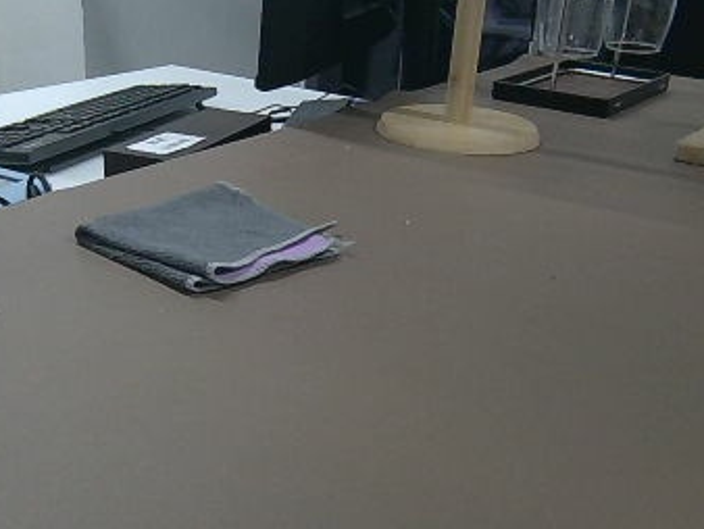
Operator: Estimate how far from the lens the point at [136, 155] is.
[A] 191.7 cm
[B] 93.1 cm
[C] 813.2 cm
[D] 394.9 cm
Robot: B
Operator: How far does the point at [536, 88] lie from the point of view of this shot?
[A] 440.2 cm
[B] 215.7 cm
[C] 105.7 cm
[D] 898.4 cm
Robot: C
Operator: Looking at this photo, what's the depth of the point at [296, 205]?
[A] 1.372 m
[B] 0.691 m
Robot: B
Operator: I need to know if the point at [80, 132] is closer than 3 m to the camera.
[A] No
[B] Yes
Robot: B
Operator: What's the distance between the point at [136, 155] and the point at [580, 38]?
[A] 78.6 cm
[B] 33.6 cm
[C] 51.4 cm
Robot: C
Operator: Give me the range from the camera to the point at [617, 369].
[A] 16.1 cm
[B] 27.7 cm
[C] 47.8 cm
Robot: C
